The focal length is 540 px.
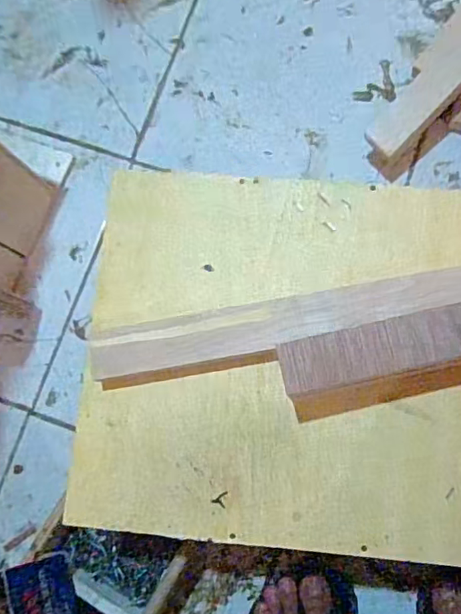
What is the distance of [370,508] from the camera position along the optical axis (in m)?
0.381

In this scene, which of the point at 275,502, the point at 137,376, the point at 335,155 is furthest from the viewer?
the point at 335,155

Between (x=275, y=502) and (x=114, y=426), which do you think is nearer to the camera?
(x=275, y=502)

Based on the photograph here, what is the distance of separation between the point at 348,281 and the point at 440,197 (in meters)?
0.101

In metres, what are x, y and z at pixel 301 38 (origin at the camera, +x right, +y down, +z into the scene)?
(0.089, -0.298, 0.657)

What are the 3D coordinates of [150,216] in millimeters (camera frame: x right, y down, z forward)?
(-61, -68, 474)

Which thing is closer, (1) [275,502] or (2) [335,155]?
(1) [275,502]

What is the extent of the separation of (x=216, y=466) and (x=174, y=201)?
0.222 meters

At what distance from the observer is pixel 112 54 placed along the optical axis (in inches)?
27.34

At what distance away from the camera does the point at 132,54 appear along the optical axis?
692mm

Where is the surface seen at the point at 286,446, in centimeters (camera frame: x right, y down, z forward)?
(4.6, 11.3, 40.8)

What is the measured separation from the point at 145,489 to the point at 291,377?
15.3 centimetres

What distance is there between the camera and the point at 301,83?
2.102ft

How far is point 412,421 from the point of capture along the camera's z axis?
38.9 centimetres

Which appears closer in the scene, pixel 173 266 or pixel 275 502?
pixel 275 502

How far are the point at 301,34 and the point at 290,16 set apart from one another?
26mm

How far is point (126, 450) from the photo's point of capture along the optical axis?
434 mm

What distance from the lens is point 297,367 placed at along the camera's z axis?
14.75 inches

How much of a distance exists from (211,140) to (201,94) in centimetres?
5.8

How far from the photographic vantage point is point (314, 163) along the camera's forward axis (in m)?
0.611

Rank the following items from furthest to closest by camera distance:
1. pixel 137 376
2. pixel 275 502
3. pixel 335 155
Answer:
1. pixel 335 155
2. pixel 137 376
3. pixel 275 502

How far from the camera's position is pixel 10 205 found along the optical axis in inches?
23.58

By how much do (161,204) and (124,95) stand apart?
0.267 meters
